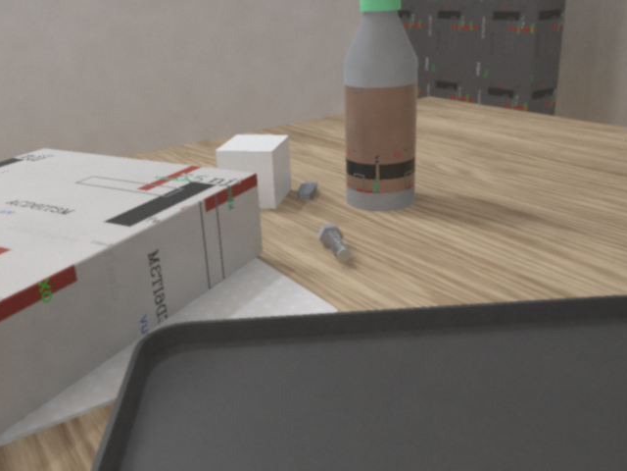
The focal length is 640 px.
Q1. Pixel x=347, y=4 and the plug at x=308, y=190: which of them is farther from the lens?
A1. pixel x=347, y=4

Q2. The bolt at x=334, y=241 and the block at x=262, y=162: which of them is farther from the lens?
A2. the block

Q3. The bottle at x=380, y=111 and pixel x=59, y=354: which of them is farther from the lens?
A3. the bottle at x=380, y=111

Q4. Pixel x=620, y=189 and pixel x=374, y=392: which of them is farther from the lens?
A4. pixel x=620, y=189

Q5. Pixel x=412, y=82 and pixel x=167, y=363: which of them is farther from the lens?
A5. pixel x=412, y=82

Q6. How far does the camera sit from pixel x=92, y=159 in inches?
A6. approximately 18.6 inches

